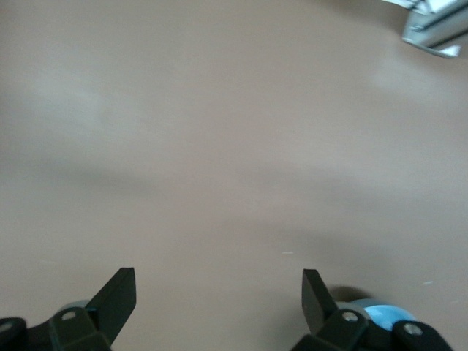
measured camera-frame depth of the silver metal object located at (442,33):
348 mm
